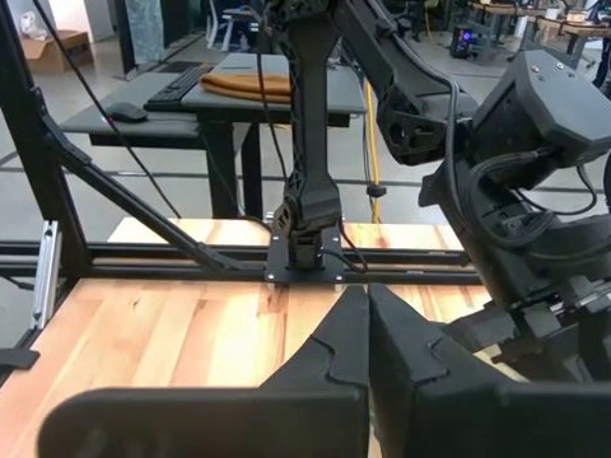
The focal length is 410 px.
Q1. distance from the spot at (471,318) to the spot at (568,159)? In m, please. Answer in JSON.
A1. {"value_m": 0.114}

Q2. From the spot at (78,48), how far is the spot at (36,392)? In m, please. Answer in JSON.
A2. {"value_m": 5.748}

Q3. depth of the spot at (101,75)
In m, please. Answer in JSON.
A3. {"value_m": 4.804}

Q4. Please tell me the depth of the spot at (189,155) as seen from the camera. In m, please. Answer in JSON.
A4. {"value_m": 3.223}

